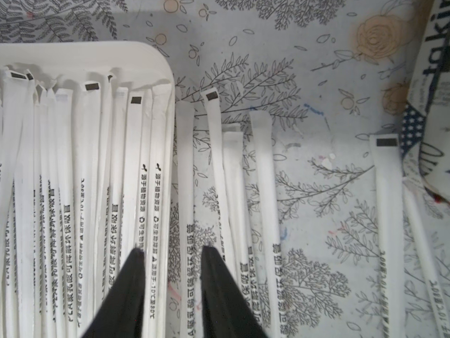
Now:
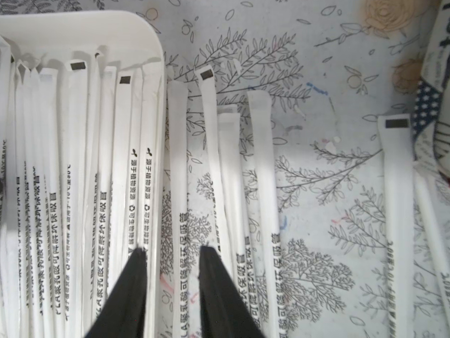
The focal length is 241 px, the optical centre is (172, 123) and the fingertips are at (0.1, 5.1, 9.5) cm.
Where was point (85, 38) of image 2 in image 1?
[99, 62]
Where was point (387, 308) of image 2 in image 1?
[381, 314]
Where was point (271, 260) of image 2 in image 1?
[273, 269]
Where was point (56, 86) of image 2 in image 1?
[71, 105]
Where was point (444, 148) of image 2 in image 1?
[428, 167]
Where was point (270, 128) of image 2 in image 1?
[271, 145]
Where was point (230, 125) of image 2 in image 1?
[234, 142]
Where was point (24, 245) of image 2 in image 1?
[38, 255]
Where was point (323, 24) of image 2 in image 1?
[319, 50]
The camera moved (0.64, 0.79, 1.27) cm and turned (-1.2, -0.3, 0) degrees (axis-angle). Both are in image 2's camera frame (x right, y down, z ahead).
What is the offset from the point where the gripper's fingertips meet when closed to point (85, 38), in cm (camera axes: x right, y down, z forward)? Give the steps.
Same point in image 1: (99, 62)
Lens distortion: small, but non-square pixels can throw off triangulation
Depth by eye ≈ 16.3 cm
Right of the camera ≈ -5.9 cm
Down from the camera ≈ -5.3 cm
From the fingertips = (right, down, depth) - fingertips = (-5.9, -5.3, 16.3) - (0.1, 5.1, 9.5) = (-6.0, -10.4, 6.8) cm
Would closing now pinch that exact spot? no
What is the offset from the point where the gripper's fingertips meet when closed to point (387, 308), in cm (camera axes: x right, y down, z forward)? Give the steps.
Same point in image 1: (381, 314)
Lens distortion: small
With the camera's turn undone = (381, 314) rotated by (1.2, 0.3, 0) degrees = (380, 307)
Parallax in x = 380 - 387 = -7 px, too small to triangulate
Depth by eye ≈ 15.0 cm
Right of the camera ≈ 13.4 cm
Down from the camera ≈ 10.8 cm
From the fingertips = (right, down, depth) - fingertips = (13.4, 10.8, 15.0) - (0.1, 5.1, 9.5) = (13.3, 5.7, 5.5) cm
Would closing now pinch that exact spot? no
